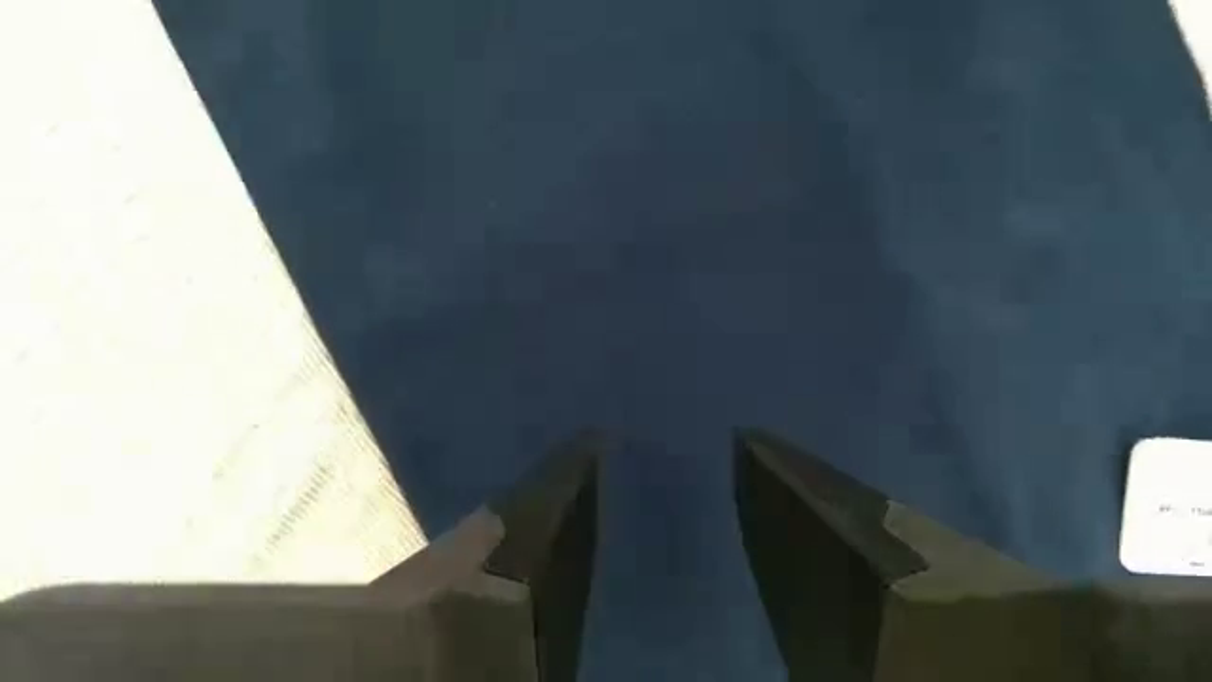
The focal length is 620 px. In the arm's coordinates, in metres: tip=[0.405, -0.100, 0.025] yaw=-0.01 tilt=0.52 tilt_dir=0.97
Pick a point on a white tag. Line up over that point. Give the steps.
White tag: at (1167, 501)
Spot straight below the gripper: (609, 440)
Offset right in the image ≈ 0.179 m
Offset up in the image ≈ -0.023 m
Image right, in the arm's axes = (cos(yaw), sin(yaw)) = (cos(-0.01), sin(-0.01)) = (1.000, -0.010)
Image up, in the arm's axes = (-sin(yaw), cos(yaw)) = (0.010, 1.000)
Move = offset right * image right + offset up * image up = 0.179 * (1.000, -0.010) + (-0.023) * (0.010, 1.000) = (0.179, -0.025) m
Goal = tip + move = (0.405, -0.100) + (0.179, -0.025) = (0.584, -0.125) m
Length of the move = sqrt(0.179^2 + (-0.025)^2) = 0.181 m
Lined up already (within 0.02 m)? 0.181 >= 0.02, so no
